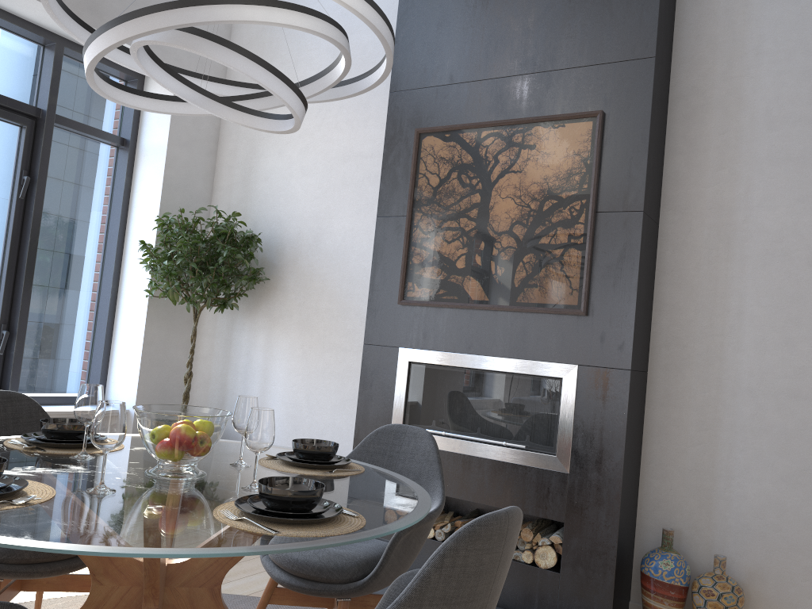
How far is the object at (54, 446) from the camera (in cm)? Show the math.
Edges: (0, 438), (123, 449)
True size ≈ 40.9 cm
Size in pixels = sqrt((123 - 0)^2 + (449 - 438)^2) = 123 px
Focal length ≈ 700 px
Distance = focal length * true size / size in pixels = 700 * 40.9 / 123 = 232.8 cm
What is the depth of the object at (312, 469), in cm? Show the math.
Edges: (259, 463), (364, 470)
True size ≈ 35.7 cm
Size in pixels = sqrt((364 - 259)^2 + (470 - 463)^2) = 105 px
Distance = focal length * true size / size in pixels = 700 * 35.7 / 105 = 238.0 cm
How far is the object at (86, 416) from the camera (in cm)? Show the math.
Edges: (97, 384), (78, 461)
True size ≈ 24.2 cm
Size in pixels = sqrt((97 - 78)^2 + (461 - 384)^2) = 79 px
Distance = focal length * true size / size in pixels = 700 * 24.2 / 79 = 214.4 cm
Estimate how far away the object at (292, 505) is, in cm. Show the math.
Edges: (235, 503), (341, 506)
True size ≈ 25.5 cm
Size in pixels = sqrt((341 - 235)^2 + (506 - 503)^2) = 106 px
Distance = focal length * true size / size in pixels = 700 * 25.5 / 106 = 168.4 cm
